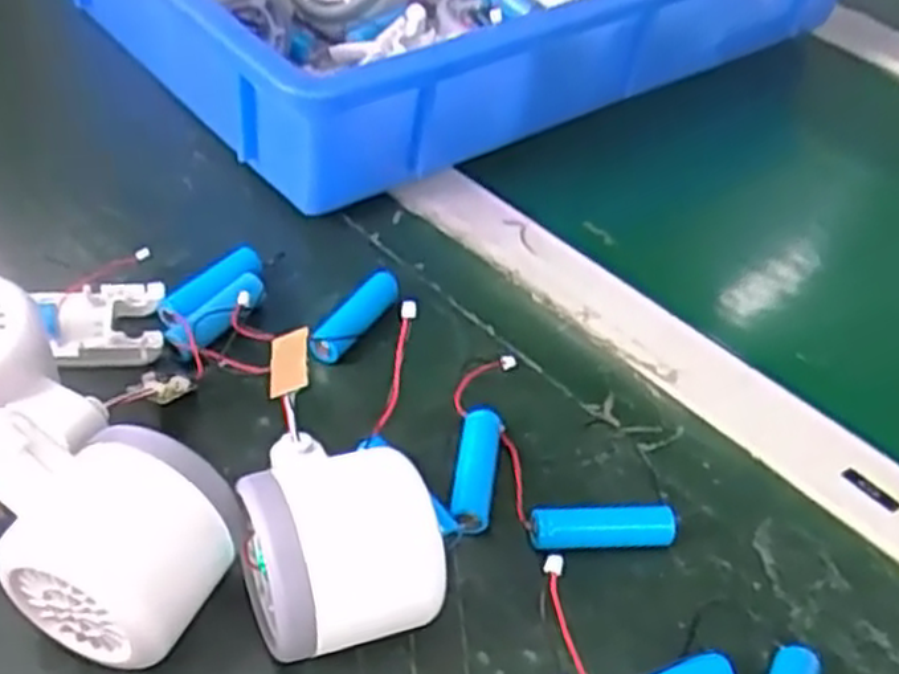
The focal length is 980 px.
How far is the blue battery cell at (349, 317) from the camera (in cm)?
41.0
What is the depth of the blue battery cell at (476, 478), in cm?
36.1
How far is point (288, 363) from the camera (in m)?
0.35
